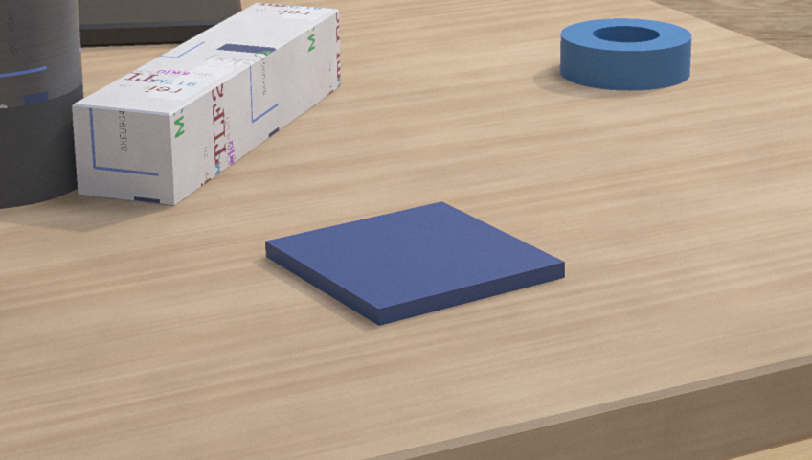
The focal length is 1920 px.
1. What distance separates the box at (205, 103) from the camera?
75.7 centimetres
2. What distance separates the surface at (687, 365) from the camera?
59.9 centimetres
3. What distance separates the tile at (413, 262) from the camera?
66.7 centimetres
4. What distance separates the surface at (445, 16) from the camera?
102.5 centimetres
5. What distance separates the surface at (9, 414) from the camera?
56.9 centimetres
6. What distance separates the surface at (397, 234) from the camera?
69.4 centimetres
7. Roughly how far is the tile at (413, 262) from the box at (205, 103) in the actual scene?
13.6 centimetres
